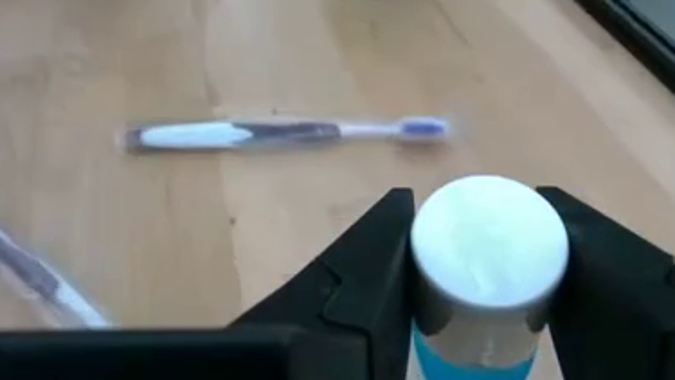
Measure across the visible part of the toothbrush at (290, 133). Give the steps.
Actual size ~ 18.6 cm
Endpoints: (124, 137), (448, 131)
Size in the image = sqrt((448 - 124)**2 + (137 - 131)**2) = 324 px
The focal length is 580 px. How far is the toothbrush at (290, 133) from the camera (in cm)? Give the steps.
Distance = focal length * actual size / size in the image = 580 * 18.6 / 324 = 33.3 cm
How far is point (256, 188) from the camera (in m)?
0.311
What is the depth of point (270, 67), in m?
0.390
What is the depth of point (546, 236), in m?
0.084
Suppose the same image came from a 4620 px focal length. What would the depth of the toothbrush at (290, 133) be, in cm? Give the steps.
Distance = focal length * actual size / size in the image = 4620 * 18.6 / 324 = 265.2 cm
